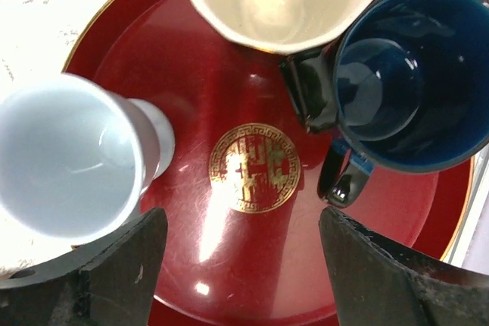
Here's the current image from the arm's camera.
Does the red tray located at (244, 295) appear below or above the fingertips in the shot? The red tray located at (244, 295) appears below the fingertips in the shot.
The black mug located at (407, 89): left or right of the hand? Going by the photo, right.
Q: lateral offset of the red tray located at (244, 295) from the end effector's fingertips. Maybe 1 mm to the right.
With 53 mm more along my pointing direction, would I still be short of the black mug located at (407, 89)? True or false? true
